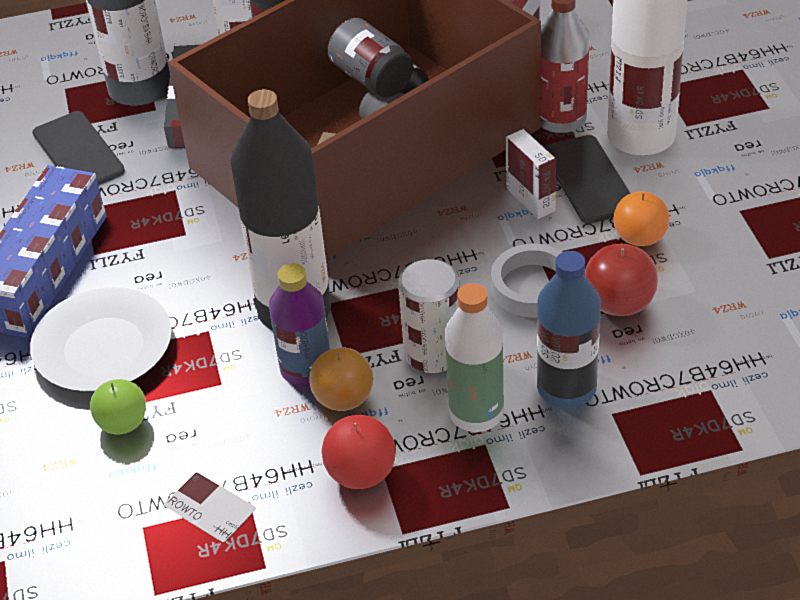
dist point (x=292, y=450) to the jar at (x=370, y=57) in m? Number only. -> 0.54
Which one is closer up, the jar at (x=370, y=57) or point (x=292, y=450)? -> point (x=292, y=450)
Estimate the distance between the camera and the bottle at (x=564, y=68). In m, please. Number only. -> 1.97
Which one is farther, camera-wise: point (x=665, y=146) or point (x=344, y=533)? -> point (x=665, y=146)
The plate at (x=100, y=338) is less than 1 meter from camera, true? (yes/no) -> no
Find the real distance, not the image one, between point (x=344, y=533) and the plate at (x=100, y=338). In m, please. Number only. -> 0.41
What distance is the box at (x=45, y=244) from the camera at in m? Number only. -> 1.84
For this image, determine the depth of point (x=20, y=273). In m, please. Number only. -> 1.81
